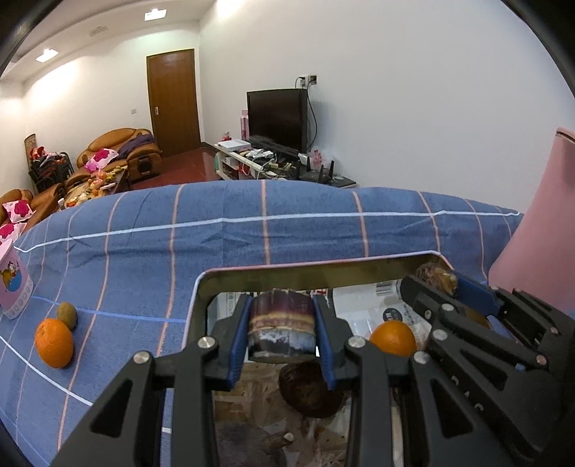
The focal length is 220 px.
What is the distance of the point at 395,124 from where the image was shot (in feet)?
2.848

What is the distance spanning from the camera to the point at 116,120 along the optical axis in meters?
2.539

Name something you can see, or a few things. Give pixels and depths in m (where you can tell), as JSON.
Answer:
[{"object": "pink cartoon cup", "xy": [13, 287]}, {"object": "newspaper-lined metal tray", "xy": [252, 275], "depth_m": 0.154}, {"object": "blue checked cloth", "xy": [288, 230], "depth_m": 0.193}, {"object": "kiwi", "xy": [67, 314]}]

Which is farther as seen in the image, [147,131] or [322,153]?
[147,131]

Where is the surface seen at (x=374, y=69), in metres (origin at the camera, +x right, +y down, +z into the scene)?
(0.490, -0.926, 0.800)

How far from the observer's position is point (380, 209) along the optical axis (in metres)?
0.198

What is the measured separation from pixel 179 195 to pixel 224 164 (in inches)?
81.63

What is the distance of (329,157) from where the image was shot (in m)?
1.358

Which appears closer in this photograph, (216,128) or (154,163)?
(154,163)

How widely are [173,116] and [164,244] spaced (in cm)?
422.5

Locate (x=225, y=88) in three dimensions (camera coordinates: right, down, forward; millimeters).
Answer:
(-726, -2073, 2289)

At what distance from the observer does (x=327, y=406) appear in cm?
9.5

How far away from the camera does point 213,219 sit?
0.194 metres

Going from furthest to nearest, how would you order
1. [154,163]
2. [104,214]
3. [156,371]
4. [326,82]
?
[154,163]
[326,82]
[104,214]
[156,371]

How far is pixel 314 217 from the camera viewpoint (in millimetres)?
195

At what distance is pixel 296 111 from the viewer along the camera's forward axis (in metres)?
1.238

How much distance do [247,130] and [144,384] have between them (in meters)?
2.238

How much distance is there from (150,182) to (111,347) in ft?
9.987
